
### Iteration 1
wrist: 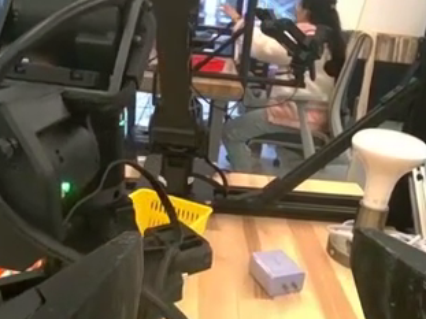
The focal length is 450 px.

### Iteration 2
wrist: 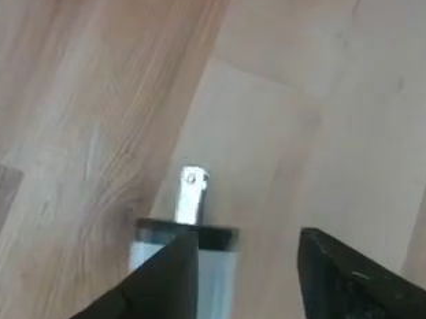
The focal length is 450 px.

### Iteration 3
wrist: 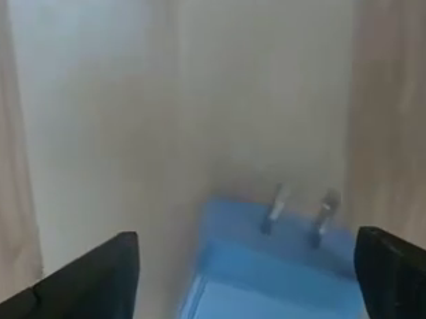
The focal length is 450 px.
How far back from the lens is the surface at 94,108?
5 inches.
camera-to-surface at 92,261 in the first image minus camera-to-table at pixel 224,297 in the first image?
-16 inches.
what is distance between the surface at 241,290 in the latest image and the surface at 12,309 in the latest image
2 inches.
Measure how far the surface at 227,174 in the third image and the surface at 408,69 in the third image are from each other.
2 inches.
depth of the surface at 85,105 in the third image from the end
9 inches.
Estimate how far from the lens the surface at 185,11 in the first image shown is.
19 inches.
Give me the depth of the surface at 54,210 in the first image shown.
7 inches.
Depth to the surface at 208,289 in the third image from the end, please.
20 inches.
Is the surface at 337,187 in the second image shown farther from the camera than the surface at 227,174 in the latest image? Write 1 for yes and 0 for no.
1
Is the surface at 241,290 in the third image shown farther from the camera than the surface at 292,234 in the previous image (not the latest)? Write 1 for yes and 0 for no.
0
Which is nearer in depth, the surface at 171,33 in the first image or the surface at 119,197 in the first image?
The surface at 119,197 in the first image.
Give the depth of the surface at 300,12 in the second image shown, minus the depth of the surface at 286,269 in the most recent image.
2 inches.
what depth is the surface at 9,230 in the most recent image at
5 inches.
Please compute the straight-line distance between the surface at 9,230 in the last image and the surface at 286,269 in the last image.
3 inches.
